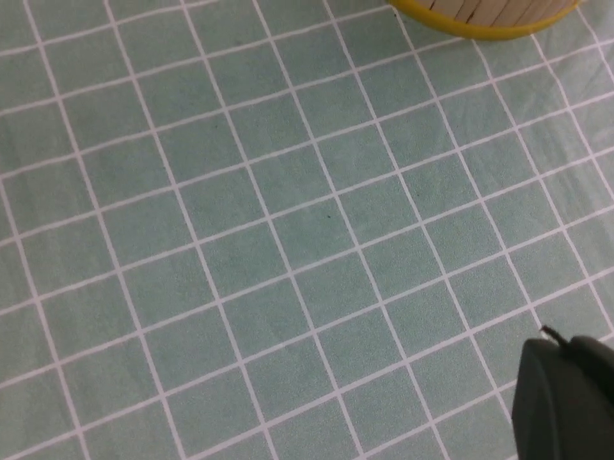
Operator: Where along the depth axis is the point at (487, 86), counting from the camera? Report lengths in inches. Return JSON.
Robot: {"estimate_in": 16.7}
Operator: Tell me the distance between the point at (221, 156) and the point at (212, 349). Report lengths in inches. Return JSON.
Robot: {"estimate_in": 5.0}
Operator: Report the point-to-point distance between the point at (174, 280) and the point at (538, 278). Report lengths in inches. Return JSON.
Robot: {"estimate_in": 9.6}
Operator: Is distance camera to the point at (338, 274) smaller than 8 inches? Return JSON.
Robot: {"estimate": false}
